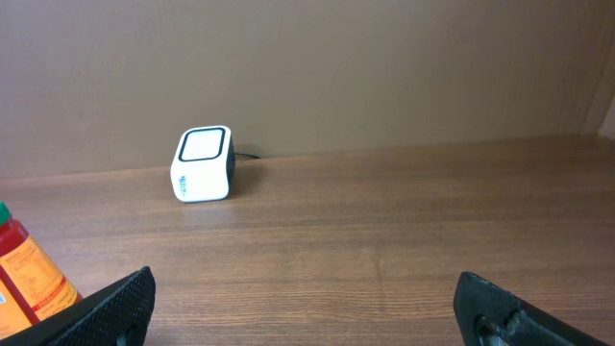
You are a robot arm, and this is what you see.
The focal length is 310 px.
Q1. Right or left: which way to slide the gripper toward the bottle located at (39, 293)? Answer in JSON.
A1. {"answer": "left"}

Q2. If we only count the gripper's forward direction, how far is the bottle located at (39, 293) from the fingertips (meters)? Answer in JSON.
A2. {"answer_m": 0.10}

